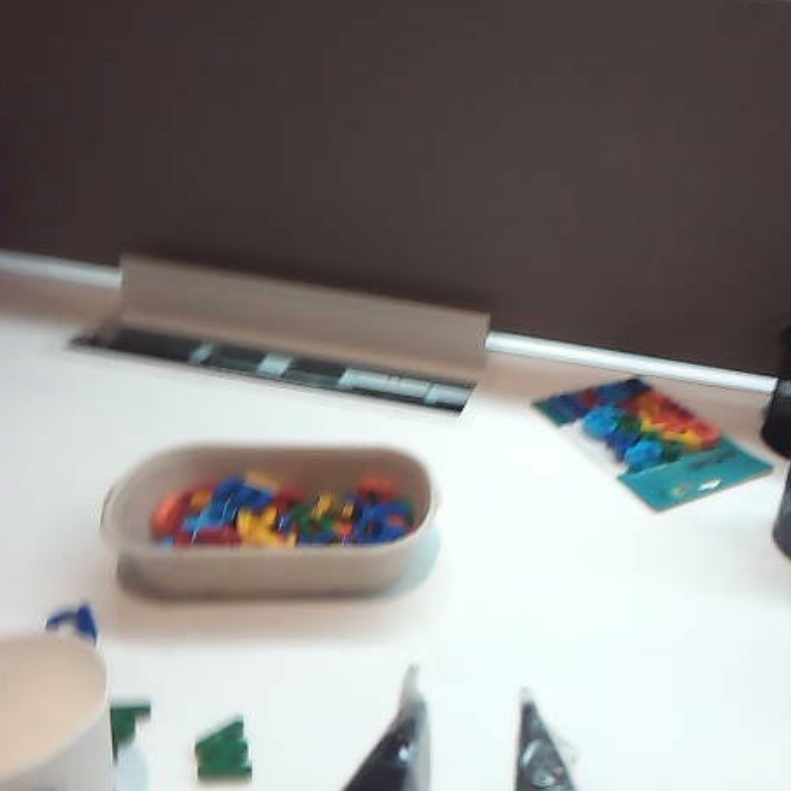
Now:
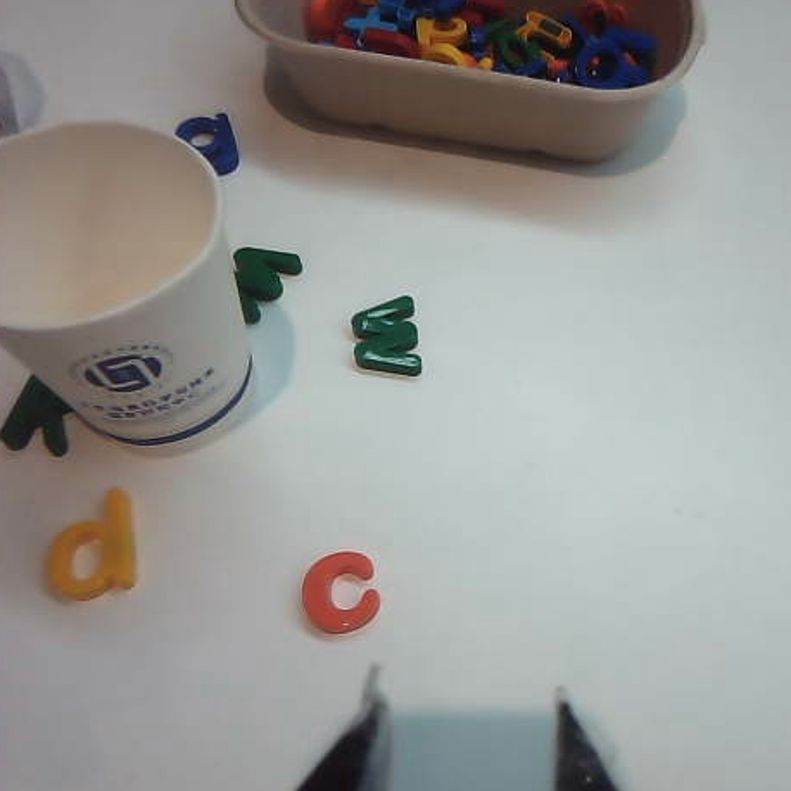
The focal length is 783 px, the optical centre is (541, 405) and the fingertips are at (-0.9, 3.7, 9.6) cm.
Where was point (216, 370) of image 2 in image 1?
out of view
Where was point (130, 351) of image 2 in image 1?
out of view
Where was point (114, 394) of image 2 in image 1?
out of view
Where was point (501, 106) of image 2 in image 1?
[304, 567]
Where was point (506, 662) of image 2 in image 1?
out of view
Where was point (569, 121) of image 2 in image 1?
[355, 570]
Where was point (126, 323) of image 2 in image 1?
[38, 773]
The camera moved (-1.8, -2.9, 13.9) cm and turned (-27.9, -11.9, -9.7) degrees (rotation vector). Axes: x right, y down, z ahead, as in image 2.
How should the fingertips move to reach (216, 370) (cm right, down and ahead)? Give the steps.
Match in image 1: out of view, so can't triangulate
Depth ≈ 23.8 cm
Right of the camera = (x − centre x) × depth ÷ focal length = (216 − 541) × 23.8 ÷ 783 = -9.9 cm
Down from the camera = (y − centre y) × depth ÷ focal length = (370 − 405) × 23.8 ÷ 783 = -1.1 cm
From the fingertips = (right, down, depth) − fingertips = (-9.9, -1.1, 23.8) − (-0.9, 3.7, 9.6) = (-9.0, -4.8, 14.2) cm
Between the fingers? no
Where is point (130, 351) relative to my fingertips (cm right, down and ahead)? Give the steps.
Match in image 1: out of view, so can't triangulate
Depth ≈ 20.3 cm
Right of the camera = (x − centre x) × depth ÷ focal length = (130 − 541) × 20.3 ÷ 783 = -10.7 cm
Down from the camera = (y − centre y) × depth ÷ focal length = (351 − 405) × 20.3 ÷ 783 = -1.4 cm
From the fingertips = (right, down, depth) − fingertips = (-10.7, -1.4, 20.3) − (-0.9, 3.7, 9.6) = (-9.8, -5.1, 10.7) cm
Between the fingers? no
